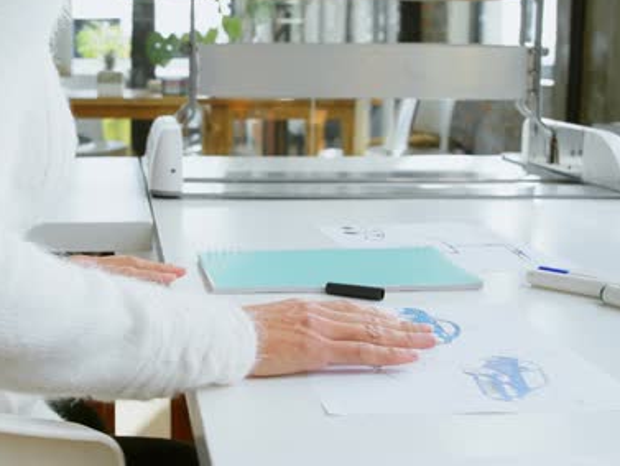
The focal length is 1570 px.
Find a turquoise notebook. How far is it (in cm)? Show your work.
Pixel: (334, 270)
Edges: (203, 270), (479, 280)
Span in pixels = sqrt((479 - 203)**2 + (280 - 270)**2) = 276 px
Actual span ~ 23.0 cm
Depth = focal length * actual span / span in pixels = 1570 * 23.0 / 276 = 130.8 cm
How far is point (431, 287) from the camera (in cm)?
125.5
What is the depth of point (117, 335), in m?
0.983
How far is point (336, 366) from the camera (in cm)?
107.2
